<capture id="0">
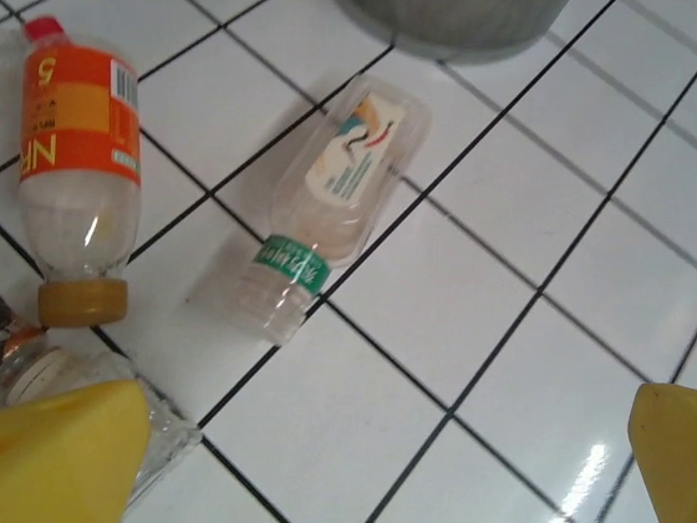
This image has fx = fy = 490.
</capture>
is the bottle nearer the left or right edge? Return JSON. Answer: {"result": "left"}
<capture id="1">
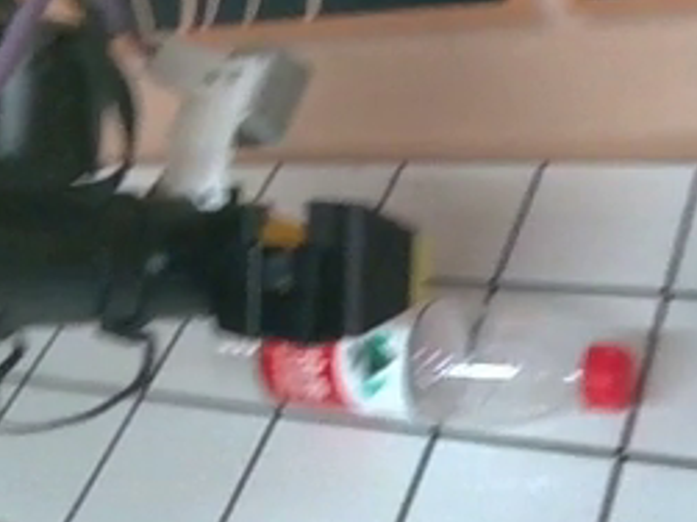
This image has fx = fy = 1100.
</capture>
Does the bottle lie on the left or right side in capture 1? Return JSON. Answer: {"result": "right"}
